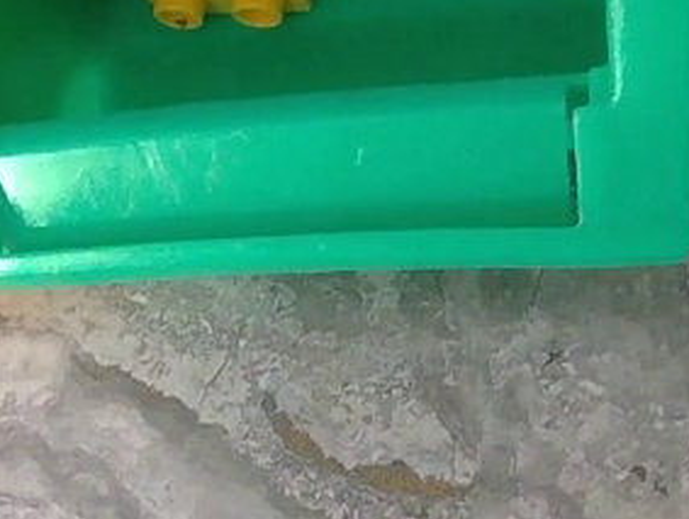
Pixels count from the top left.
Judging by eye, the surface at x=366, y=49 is 0.175 m from the camera.
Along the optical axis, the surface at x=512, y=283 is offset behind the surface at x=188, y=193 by 0.026 m.
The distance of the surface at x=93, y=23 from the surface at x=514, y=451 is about 0.112 m.
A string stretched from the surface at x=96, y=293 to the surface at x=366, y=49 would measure 0.070 m.
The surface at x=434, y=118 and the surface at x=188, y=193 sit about 0.037 m from each other.
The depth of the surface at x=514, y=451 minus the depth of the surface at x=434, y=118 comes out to 0.033 m.
